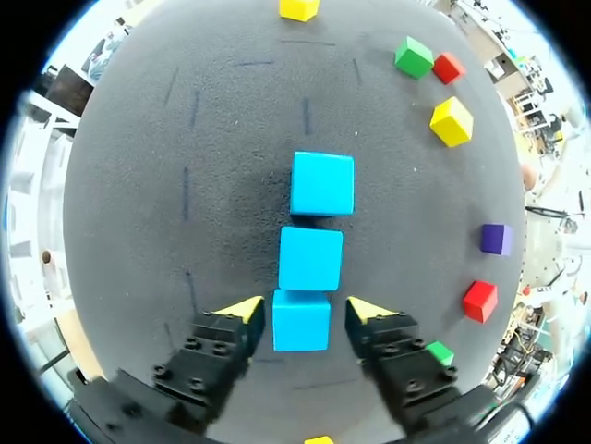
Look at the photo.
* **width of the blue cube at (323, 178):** 1.2 inches
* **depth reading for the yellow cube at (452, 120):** 4.2 inches
